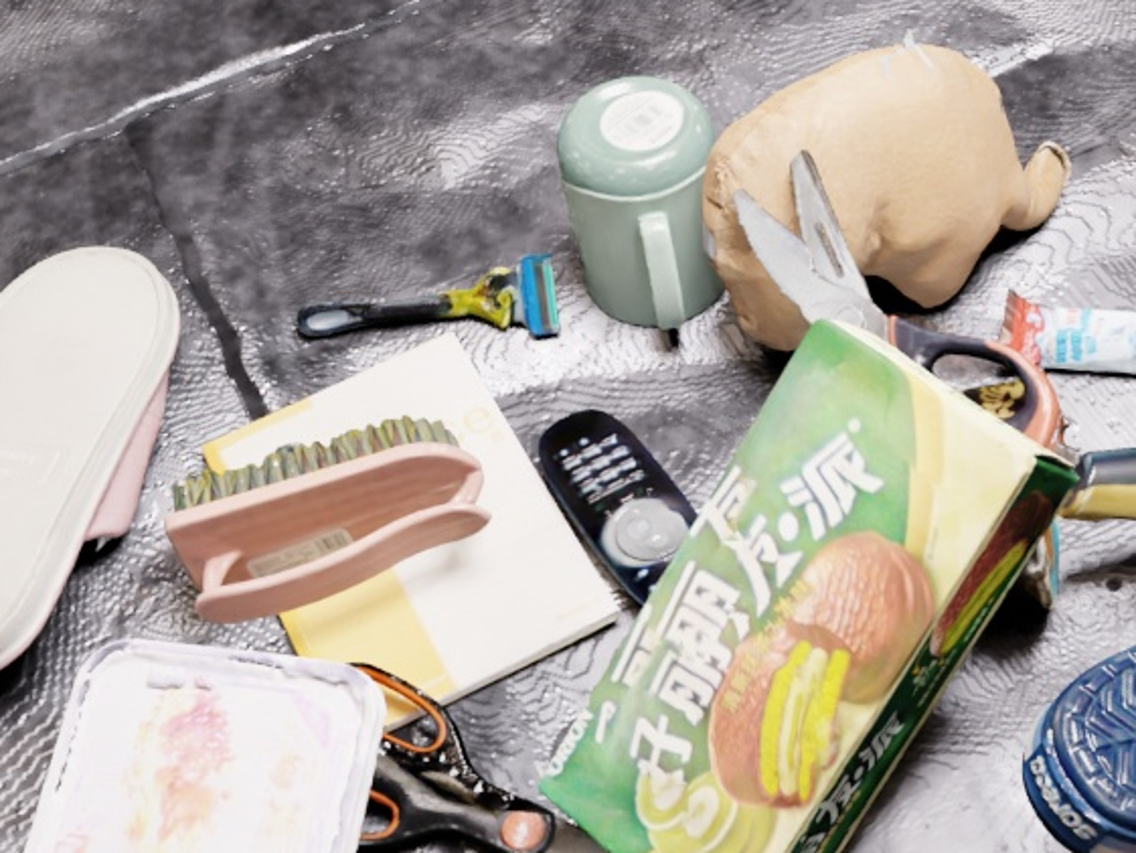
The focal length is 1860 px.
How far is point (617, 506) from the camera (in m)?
0.89
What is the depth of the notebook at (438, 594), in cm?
91.8
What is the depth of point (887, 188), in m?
0.90
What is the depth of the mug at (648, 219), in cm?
95.8
